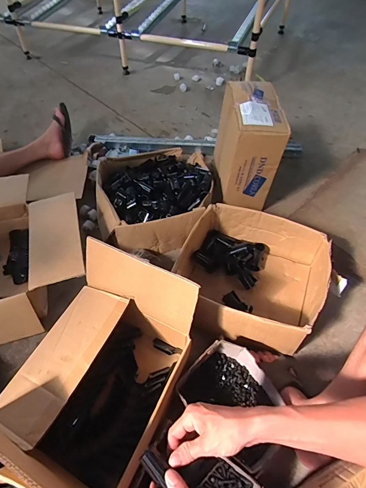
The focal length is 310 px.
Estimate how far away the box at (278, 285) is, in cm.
81.0
